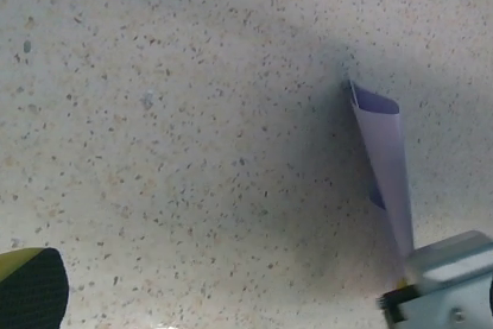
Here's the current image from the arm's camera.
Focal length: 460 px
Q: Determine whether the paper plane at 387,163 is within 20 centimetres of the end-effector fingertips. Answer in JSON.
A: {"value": false}
